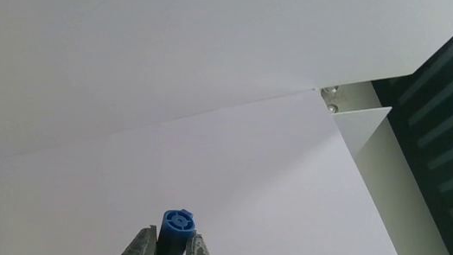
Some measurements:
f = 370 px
how far the blue marker cap from gripper fingers
Answer in meters.
Answer:
~0.012 meters
